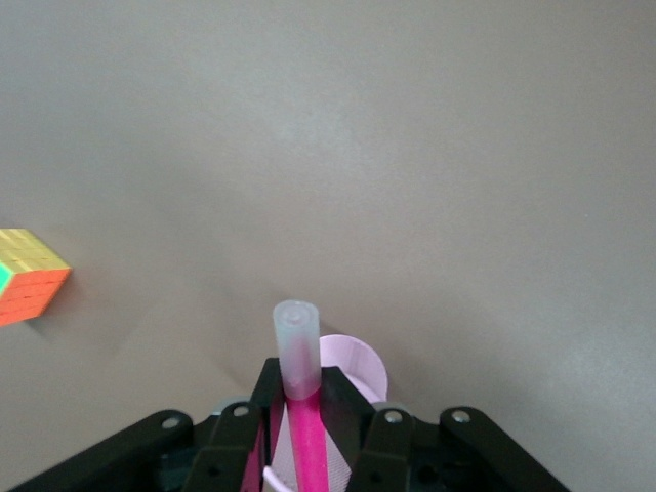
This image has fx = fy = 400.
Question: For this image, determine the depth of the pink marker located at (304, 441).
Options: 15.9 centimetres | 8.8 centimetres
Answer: 15.9 centimetres

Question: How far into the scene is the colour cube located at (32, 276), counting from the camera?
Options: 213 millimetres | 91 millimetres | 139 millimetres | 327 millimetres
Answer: 327 millimetres

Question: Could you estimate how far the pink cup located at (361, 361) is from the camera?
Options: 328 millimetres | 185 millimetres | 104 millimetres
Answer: 328 millimetres

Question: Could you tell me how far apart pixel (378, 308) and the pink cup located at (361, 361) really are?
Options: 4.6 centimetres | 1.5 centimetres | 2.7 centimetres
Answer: 4.6 centimetres

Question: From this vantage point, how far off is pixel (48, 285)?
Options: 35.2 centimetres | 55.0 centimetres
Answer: 35.2 centimetres

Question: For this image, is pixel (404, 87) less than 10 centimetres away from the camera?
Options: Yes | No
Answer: No

